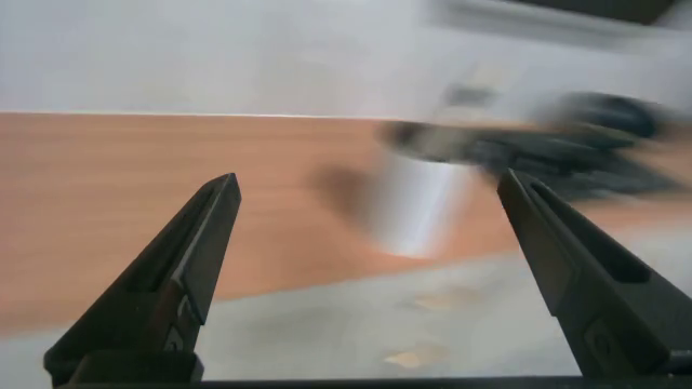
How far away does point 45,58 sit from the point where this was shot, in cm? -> approx. 77.8 centimetres
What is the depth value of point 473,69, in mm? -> approx. 1097 millimetres
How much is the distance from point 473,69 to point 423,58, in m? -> approx. 0.188 metres
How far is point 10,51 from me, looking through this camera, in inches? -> approx. 29.7 inches
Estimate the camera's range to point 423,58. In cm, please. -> approx. 102.5 centimetres
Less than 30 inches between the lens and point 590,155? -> no
